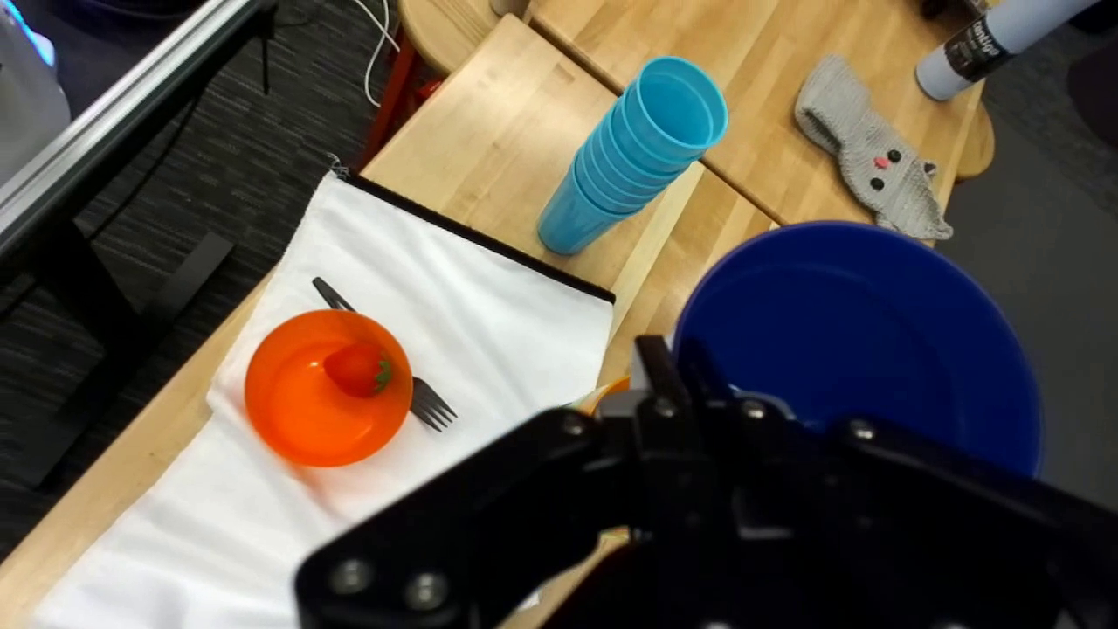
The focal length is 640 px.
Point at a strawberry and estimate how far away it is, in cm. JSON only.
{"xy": [353, 369], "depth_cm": 49.6}
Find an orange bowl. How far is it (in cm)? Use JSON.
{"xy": [296, 415], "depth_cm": 49.6}
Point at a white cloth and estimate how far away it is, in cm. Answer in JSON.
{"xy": [506, 314], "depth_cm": 59.8}
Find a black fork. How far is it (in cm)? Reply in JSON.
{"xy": [428, 402], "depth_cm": 54.4}
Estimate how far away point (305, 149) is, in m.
1.566
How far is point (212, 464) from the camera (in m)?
0.470
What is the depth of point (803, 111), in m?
0.813
